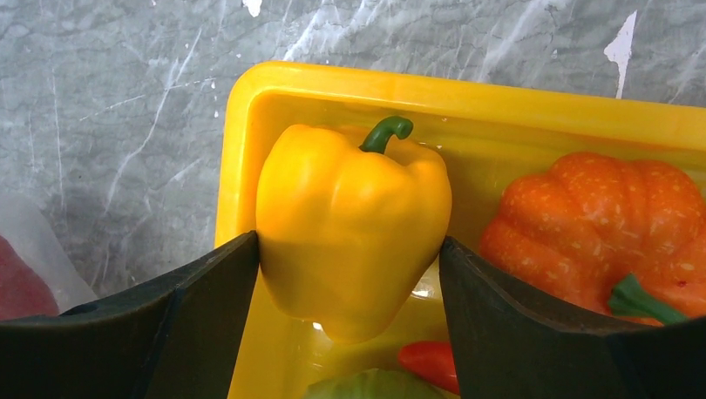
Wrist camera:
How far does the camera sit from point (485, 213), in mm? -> 178 mm, roughly.
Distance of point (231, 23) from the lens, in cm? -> Around 20.4 cm.
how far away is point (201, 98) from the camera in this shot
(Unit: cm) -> Point (201, 98) sits about 21.4 cm away.
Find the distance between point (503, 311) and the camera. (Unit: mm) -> It's roughly 80 mm from the lens.
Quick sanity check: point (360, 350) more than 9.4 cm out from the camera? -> Yes
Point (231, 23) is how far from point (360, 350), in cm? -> ~18.9 cm
